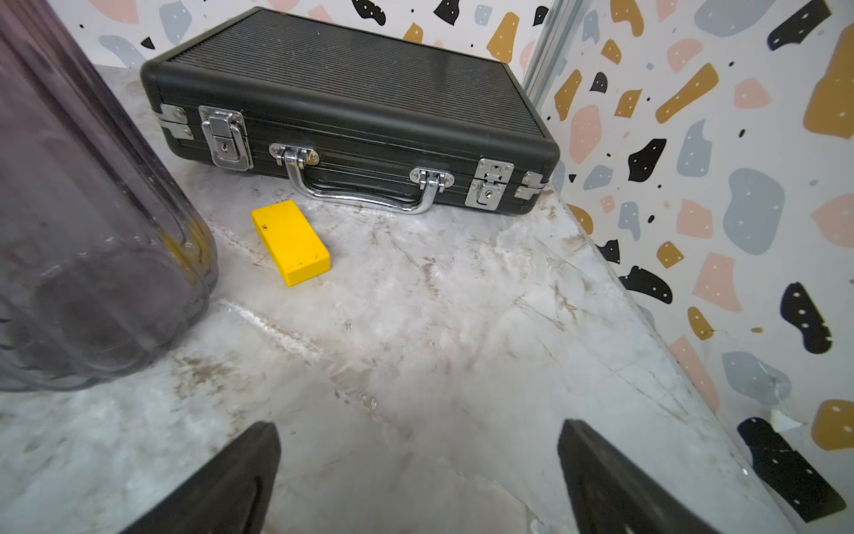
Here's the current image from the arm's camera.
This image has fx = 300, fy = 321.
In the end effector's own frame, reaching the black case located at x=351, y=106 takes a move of 5.0 cm left, 8.7 cm up and 16.8 cm forward.
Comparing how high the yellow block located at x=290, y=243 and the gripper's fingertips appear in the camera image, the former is higher.
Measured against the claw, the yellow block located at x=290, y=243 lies left.
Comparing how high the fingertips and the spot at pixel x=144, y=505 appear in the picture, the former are higher.
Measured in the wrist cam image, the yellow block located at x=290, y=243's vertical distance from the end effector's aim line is 1.3 cm up.
